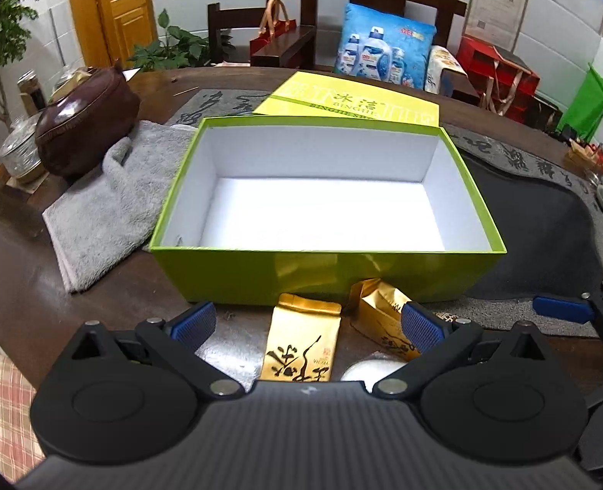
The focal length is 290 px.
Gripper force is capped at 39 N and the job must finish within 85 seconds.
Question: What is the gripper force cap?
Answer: 39 N

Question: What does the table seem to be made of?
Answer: The table seems to be made of dark wood.

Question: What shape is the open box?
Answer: The open box is rectangular.

Question: What's the distance to the dark mat @ x=533, y=233 from the camera position? Answer in m. Roughly is fine. Tell me briefly.
Answer: Roughly 0.33 meters.

Question: camera to the spot at x=97, y=166 distance pls
Answer in m. Roughly is fine. Tell me briefly.
Answer: Somewhere near 0.37 meters.

Question: Tell me the distance between the camera and the spot @ x=383, y=52. Answer in m. Roughly is fine. Tell me briefly.
Answer: About 0.92 meters.

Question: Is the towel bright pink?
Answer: No, it's grey.

Question: I want the one farther from the camera, the flat gold packet @ x=302, y=340 or the grey towel @ x=111, y=210. Tell me briefly.
Answer: That's the grey towel.

